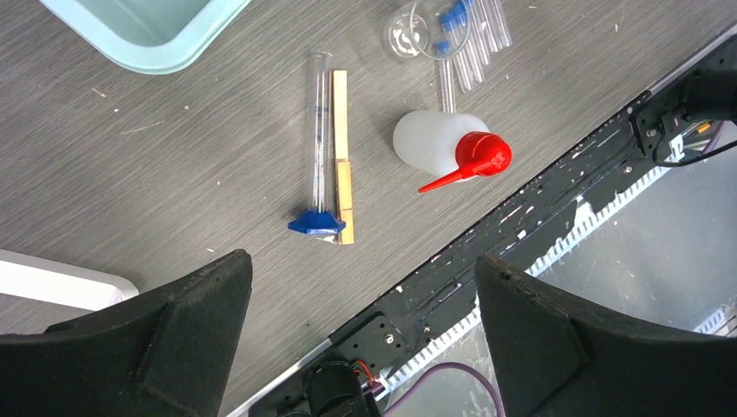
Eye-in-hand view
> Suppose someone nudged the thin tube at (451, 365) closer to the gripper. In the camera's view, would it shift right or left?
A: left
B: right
A
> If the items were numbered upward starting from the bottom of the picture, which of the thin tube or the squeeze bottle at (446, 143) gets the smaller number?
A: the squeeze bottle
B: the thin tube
B
